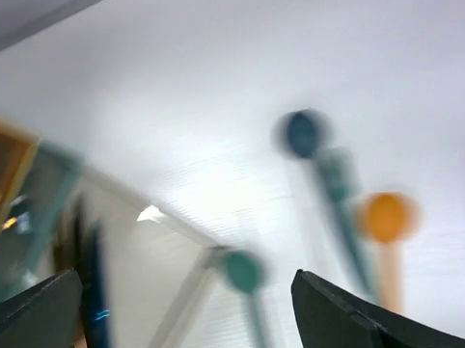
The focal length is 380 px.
From the hand's current position, the blue spoon at (300, 131) is to the right.
From the hand's current position, the orange spoon at (382, 216) is to the right.
From the hand's current position, the teal spoon at (243, 271) is to the right.
The along-axis distance from the fingertips to the blue spoon at (300, 131) works out to 228 millimetres.
Counting only the direction the gripper points, the teal spoon at (243, 271) is ahead of the jaw tips by 130 millimetres.
